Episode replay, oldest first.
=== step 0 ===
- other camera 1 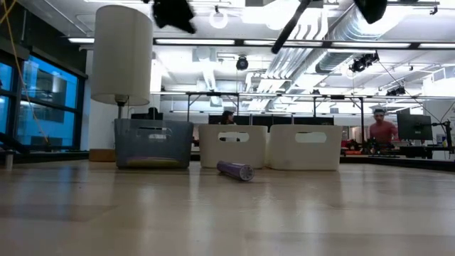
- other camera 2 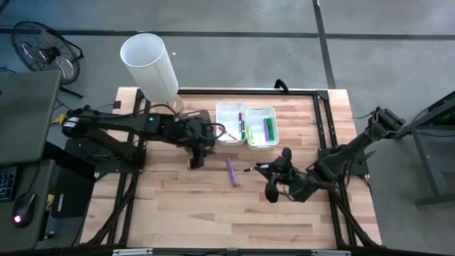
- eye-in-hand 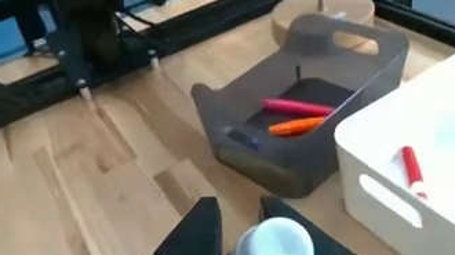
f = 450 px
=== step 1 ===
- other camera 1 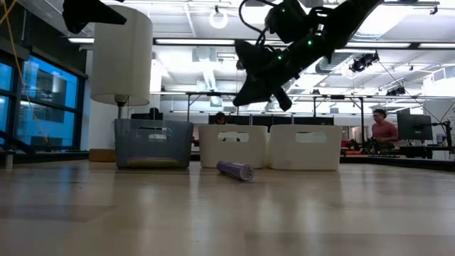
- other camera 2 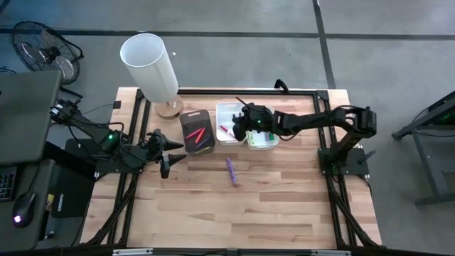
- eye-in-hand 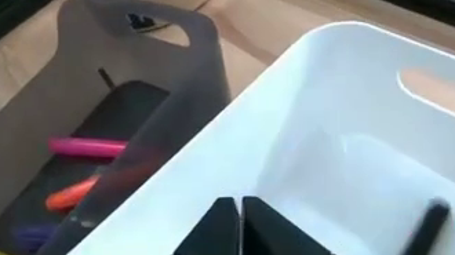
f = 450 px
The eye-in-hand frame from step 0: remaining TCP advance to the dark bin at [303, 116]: 382 millimeters
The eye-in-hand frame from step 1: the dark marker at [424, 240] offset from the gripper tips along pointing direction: 89 millimeters
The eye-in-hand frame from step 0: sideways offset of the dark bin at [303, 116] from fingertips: right 105 millimeters
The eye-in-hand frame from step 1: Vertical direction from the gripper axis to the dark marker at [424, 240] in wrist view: down
